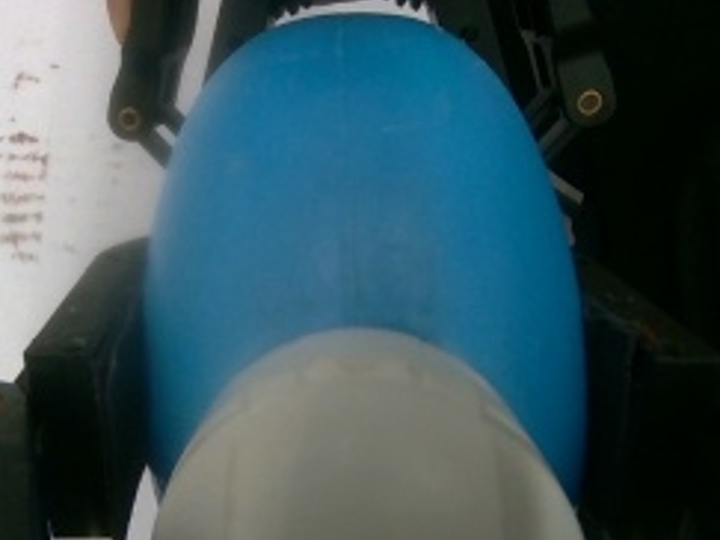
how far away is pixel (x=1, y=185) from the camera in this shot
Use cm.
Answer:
33.6
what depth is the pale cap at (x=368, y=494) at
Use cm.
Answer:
4.9
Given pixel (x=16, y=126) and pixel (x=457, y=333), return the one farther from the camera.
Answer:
pixel (x=16, y=126)
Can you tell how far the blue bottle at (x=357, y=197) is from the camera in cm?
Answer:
6.2
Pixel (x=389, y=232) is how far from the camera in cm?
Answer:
6.1
